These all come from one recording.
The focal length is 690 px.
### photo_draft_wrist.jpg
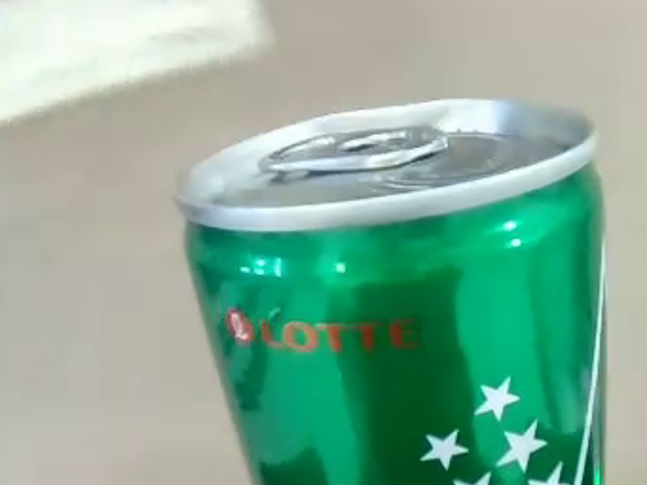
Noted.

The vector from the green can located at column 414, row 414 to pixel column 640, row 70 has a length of 422 mm.
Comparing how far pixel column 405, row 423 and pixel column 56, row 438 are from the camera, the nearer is pixel column 405, row 423.
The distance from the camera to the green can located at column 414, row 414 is 80 mm.
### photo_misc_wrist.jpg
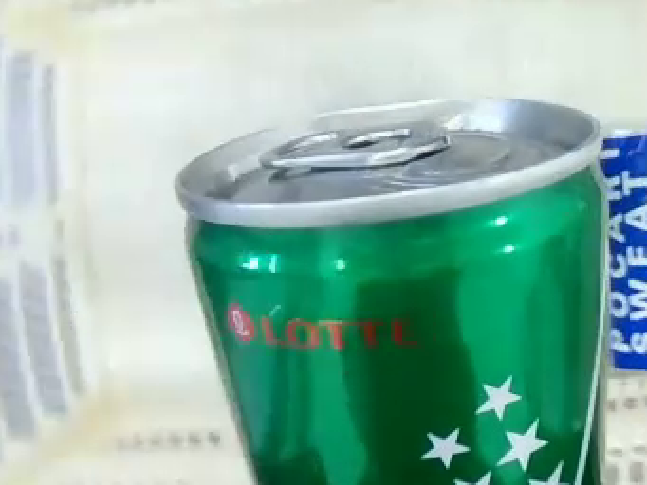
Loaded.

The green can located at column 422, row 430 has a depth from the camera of 83 mm.
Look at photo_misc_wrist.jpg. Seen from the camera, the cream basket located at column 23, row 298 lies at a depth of 356 mm.
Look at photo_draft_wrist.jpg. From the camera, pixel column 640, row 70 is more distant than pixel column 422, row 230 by 348 mm.
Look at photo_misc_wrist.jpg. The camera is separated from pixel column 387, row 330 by 80 mm.
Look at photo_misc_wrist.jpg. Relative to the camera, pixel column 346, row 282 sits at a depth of 80 mm.
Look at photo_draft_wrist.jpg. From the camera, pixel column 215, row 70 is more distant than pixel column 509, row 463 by 347 mm.
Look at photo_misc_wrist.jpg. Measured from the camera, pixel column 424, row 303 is 79 mm away.
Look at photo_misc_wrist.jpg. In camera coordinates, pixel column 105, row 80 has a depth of 412 mm.
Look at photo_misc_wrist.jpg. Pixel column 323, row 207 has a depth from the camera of 78 mm.
